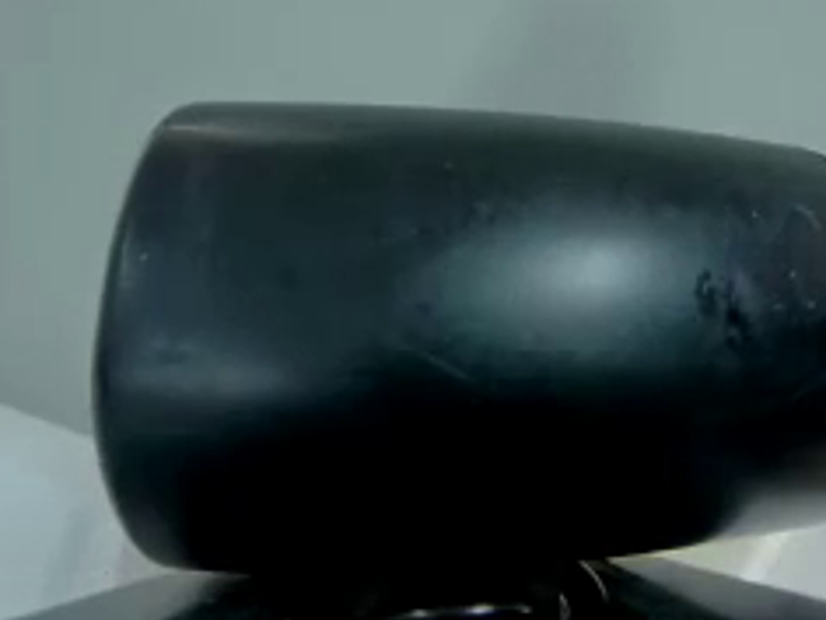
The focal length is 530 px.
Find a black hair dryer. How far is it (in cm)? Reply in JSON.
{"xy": [498, 327], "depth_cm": 7.1}
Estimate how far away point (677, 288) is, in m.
0.074
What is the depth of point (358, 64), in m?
0.503
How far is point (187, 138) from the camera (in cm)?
7.9
